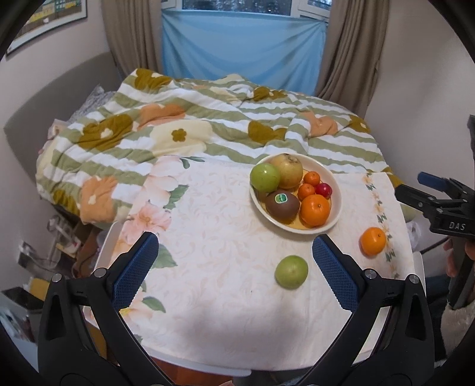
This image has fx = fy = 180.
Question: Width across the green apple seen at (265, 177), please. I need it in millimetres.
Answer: Looks like 56mm.

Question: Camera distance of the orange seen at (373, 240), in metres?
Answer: Around 0.264m.

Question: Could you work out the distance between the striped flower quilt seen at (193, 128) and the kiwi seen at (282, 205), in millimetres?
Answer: They're about 595mm apart.

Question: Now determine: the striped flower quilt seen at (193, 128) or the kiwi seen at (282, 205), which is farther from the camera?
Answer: My answer is the striped flower quilt.

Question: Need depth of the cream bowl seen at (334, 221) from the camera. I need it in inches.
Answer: That's 11.8in.

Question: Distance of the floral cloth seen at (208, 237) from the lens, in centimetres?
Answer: Around 31.0cm.

